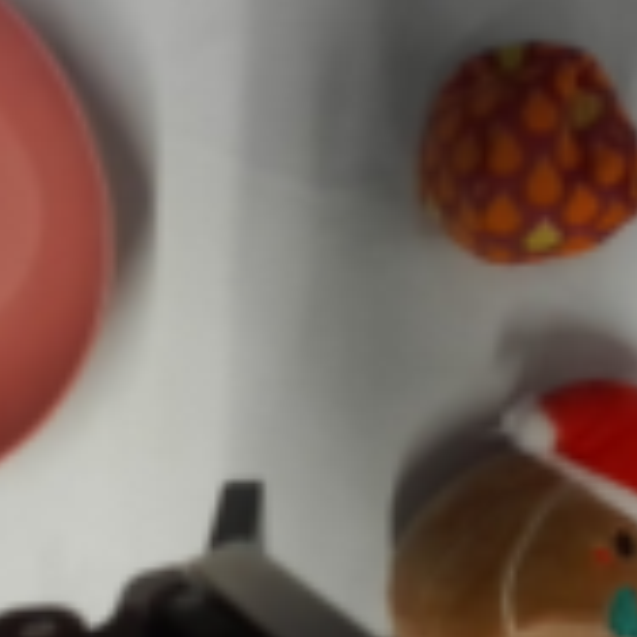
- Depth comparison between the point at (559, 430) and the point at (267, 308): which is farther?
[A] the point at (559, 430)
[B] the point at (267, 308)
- [B] the point at (267, 308)
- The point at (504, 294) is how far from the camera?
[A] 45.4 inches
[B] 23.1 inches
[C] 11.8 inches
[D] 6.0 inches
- [C] 11.8 inches
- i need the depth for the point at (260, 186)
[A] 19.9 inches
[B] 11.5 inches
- [B] 11.5 inches
